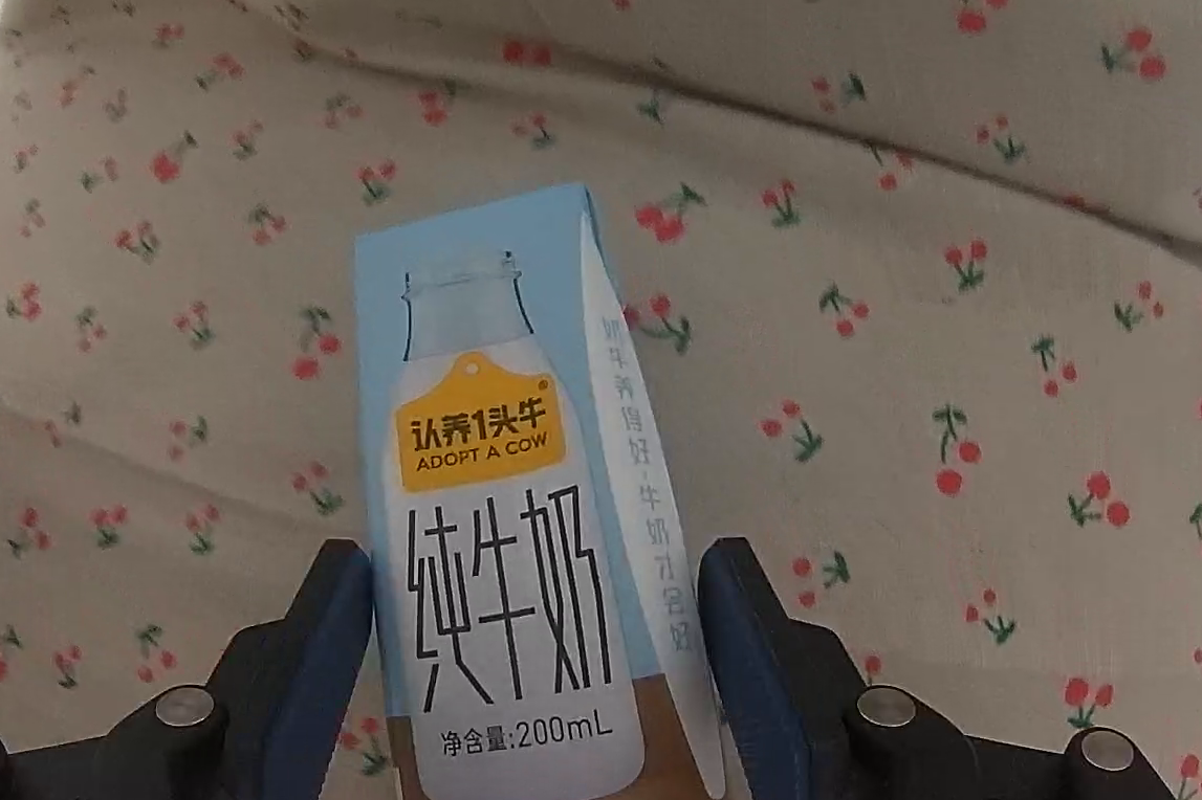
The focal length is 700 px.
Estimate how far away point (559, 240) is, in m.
0.125
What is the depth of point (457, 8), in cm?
16.5
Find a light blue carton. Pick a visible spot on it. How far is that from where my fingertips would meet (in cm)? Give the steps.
Where the fingertips would meet: pixel (553, 544), depth ≈ 12.9 cm
Light blue carton: pixel (556, 742), depth ≈ 9.0 cm
Forward = object depth - fingertip depth = 9.0 - 12.9 = -3.9 cm
Right of the fingertips ≈ 0.0 cm
Down from the fingertips ≈ 2.0 cm
Straight-line distance = √(forward² + right² + down²) = √((-3.9)² + 0.0² + 2.0²) = 4.4 cm
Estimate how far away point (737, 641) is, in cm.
8.8
